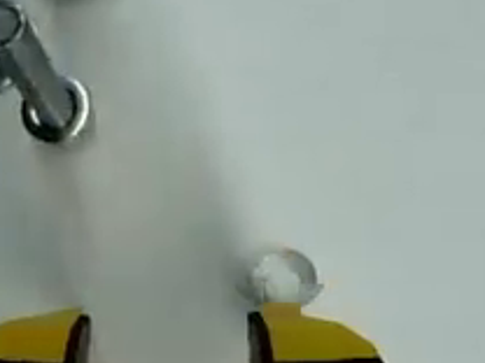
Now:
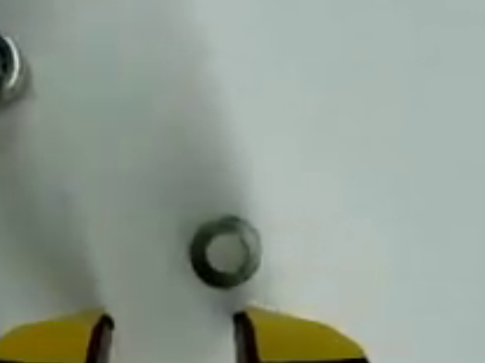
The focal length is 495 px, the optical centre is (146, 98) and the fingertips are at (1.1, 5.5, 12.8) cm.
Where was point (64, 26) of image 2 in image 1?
[126, 76]
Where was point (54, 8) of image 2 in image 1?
[118, 59]
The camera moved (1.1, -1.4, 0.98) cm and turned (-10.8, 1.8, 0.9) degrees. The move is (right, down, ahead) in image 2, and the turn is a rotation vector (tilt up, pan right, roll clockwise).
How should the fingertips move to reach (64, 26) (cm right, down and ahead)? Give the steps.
Same point in image 1: (126, 76)
Lens distortion: small
Corrected for the turn = (126, 76) rotated by (10.8, -1.8, -0.9) degrees = (109, -19)
Parallax in x = 109 - 64 = 45 px
Pixels from centre = 109 - 146 = -37 px
Depth = (focal length * move right - pixels from centre * move ahead) / parallax = (495 * 1.1 - (-37) * 0.98) / 45 = (544.5 - (-36.26)) / 45 = 580.76 / 45 = 12.9 cm
Right of the camera = (x - centre x) * depth / focal length = (64 - 146) * 12.9 / 495 = -2.1 cm
Down from the camera = (y - centre y) * depth / focal length = (26 - 98) * 12.9 / 495 = -1.9 cm
Offset = (right, down, depth) - fingertips = (-2.1, -1.9, 12.9) - (1.1, 5.5, 12.8) = (-3.2, -7.4, 0.1) cm
Between the fingers? no
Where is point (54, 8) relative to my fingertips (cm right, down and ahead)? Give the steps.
Same point in image 1: (118, 59)
Lens distortion: small
Corrected for the turn = (118, 59) rotated by (10.8, -1.8, -0.9) degrees = (100, -37)
Parallax in x = 100 - 54 = 46 px
Pixels from centre = 100 - 146 = -46 px
Depth = (focal length * move right - pixels from centre * move ahead) / parallax = (495 * 1.1 - (-46) * 0.98) / 46 = (544.5 - (-45.08)) / 46 = 589.58 / 46 = 12.8 cm
Right of the camera = (x - centre x) * depth / focal length = (54 - 146) * 12.8 / 495 = -2.4 cm
Down from the camera = (y - centre y) * depth / focal length = (8 - 98) * 12.8 / 495 = -2.3 cm
Offset = (right, down, depth) - fingertips = (-2.4, -2.3, 12.8) - (1.1, 5.5, 12.8) = (-3.5, -7.8, 0.0) cm
Between the fingers? no
